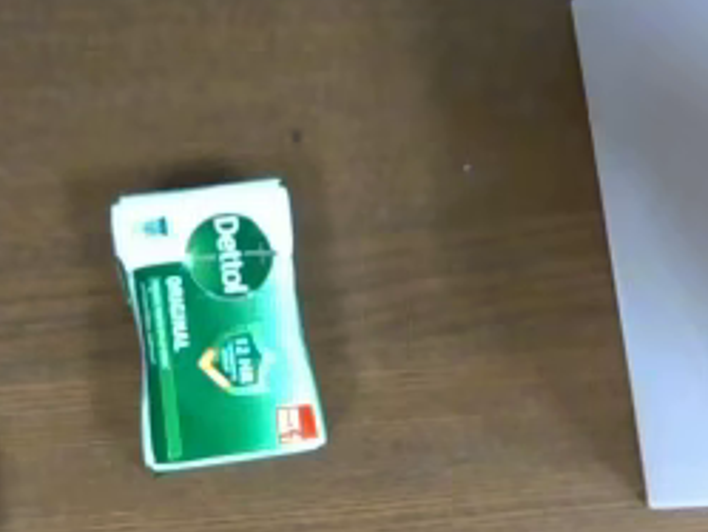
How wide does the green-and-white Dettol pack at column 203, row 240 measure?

about 4.9 cm

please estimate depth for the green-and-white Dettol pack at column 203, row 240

about 28.6 cm

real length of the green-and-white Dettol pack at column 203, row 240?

about 8.4 cm

